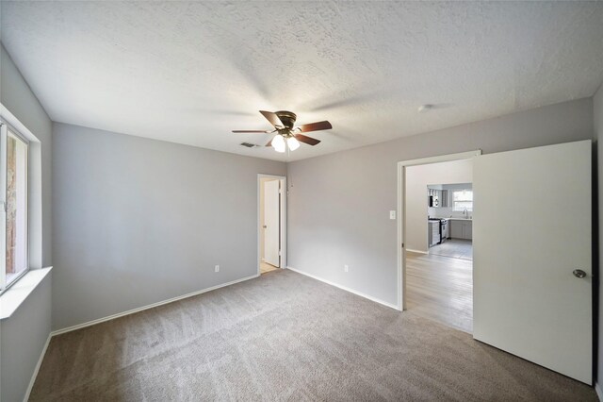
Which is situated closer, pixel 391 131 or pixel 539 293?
pixel 539 293

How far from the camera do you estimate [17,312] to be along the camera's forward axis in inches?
62.1

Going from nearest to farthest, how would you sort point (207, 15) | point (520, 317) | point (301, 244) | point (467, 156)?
point (207, 15)
point (520, 317)
point (467, 156)
point (301, 244)

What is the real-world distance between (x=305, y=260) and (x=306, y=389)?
288cm

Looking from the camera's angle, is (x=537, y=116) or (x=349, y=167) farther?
(x=349, y=167)

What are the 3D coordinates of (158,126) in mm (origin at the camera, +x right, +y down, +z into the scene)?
(-1788, -926, 2740)

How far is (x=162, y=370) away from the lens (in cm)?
199

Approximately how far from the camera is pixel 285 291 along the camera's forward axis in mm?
3768

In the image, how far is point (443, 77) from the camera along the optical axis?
65.6 inches

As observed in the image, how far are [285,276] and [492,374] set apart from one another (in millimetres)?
3246

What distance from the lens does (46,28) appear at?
1.20 m

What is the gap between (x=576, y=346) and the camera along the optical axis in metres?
1.89

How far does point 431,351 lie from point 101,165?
4.43 meters

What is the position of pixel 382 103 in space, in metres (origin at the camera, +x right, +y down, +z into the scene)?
(0.77, -0.93, 2.08)

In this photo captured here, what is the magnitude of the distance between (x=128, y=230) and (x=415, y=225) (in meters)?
7.10

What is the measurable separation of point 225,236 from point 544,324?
4.19 metres

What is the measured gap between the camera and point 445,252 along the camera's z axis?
661 cm

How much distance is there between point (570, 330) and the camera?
1.92 m

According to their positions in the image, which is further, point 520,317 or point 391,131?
point 391,131

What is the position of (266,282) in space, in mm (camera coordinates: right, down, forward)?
(-673, 1552, 4168)

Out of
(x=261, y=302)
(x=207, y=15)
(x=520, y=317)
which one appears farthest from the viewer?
(x=261, y=302)

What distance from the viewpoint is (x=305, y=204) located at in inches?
184

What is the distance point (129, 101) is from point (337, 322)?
10.9 feet
